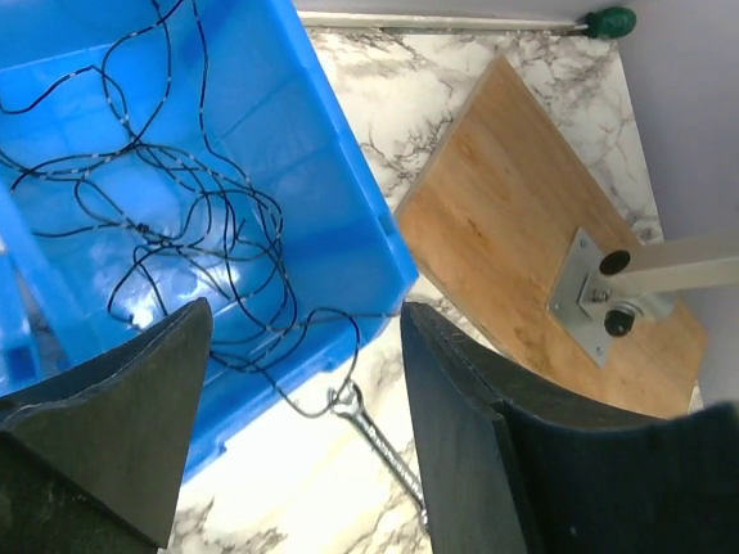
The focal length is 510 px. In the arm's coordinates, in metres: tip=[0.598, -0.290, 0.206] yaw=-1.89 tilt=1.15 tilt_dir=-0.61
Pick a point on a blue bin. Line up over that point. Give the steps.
Blue bin: pixel (32, 8)
Where the gripper would land: (167, 332)
Offset right in the picture ~ -0.082 m
Offset up in the picture ~ 0.139 m
Picture right, in the arm's axes = (cos(yaw), sin(yaw)) = (cos(-1.89), sin(-1.89)) = (-0.314, -0.949)
Picture up, in the arm's axes = (-sin(yaw), cos(yaw)) = (0.949, -0.314)
Move = offset right * picture right + offset up * picture up = -0.082 * (-0.314, -0.949) + 0.139 * (0.949, -0.314) = (0.158, 0.034) m
New position = tip + move = (0.598, -0.290) + (0.158, 0.034) = (0.756, -0.256) m
Distance to move = sqrt(0.158**2 + 0.034**2) = 0.162 m
Already lined up (within 0.02 m)? 0.162 >= 0.02, so no
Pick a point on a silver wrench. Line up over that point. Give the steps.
Silver wrench: pixel (348, 405)
Where the gripper would land: (167, 332)
Offset right in the picture ~ 0.126 m
Offset up in the picture ~ -0.048 m
Picture right, in the arm's axes = (cos(yaw), sin(yaw)) = (cos(-1.89), sin(-1.89)) = (-0.314, -0.949)
Picture up, in the arm's axes = (-sin(yaw), cos(yaw)) = (0.949, -0.314)
Move = offset right * picture right + offset up * picture up = 0.126 * (-0.314, -0.949) + (-0.048) * (0.949, -0.314) = (-0.085, -0.105) m
New position = tip + move = (0.598, -0.290) + (-0.085, -0.105) = (0.513, -0.395) m
Distance to move = sqrt((-0.085)**2 + (-0.105)**2) = 0.135 m
Already lined up (within 0.02 m)? 0.135 >= 0.02, so no
